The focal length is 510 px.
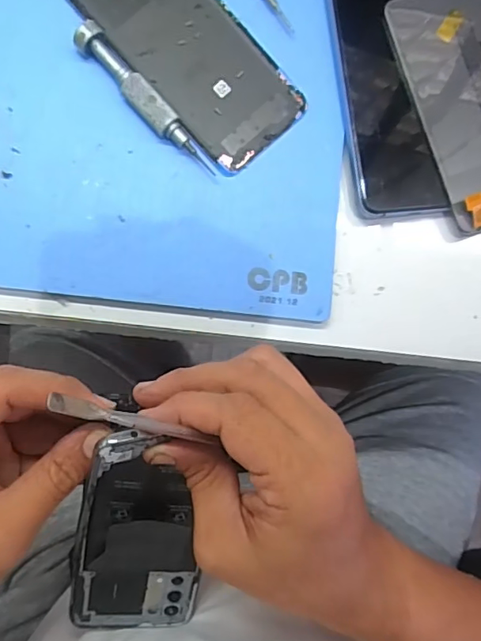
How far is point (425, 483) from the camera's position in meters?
0.493

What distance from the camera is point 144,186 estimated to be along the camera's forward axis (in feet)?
1.012

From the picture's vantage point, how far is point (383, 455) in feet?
1.651

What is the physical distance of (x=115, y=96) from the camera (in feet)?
1.023

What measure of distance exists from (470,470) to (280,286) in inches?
13.82

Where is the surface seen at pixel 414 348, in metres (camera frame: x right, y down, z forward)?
(0.114, 0.018, 0.331)

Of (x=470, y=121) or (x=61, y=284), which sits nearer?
(x=61, y=284)

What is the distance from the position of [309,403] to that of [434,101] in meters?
0.225

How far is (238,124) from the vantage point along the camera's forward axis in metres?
0.319

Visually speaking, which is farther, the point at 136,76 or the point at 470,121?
the point at 470,121

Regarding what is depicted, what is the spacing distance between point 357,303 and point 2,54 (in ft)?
0.849

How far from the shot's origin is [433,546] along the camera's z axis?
47.6 centimetres

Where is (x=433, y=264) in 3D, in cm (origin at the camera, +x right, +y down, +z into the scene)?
(12.9, -3.7, 34.1)

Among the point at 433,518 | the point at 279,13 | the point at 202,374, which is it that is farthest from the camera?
the point at 433,518

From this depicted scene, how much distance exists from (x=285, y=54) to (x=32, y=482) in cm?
28.5

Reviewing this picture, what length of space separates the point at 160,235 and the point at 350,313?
129mm

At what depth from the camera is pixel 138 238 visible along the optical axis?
0.306 metres

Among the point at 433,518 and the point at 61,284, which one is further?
the point at 433,518

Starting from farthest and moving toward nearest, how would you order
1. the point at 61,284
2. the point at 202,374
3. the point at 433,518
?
the point at 433,518
the point at 61,284
the point at 202,374

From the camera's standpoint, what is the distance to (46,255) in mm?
297

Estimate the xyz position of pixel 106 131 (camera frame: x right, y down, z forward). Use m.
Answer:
(-0.080, -0.112, 0.309)

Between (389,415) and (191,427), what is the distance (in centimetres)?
37.1

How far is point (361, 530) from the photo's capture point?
227 mm
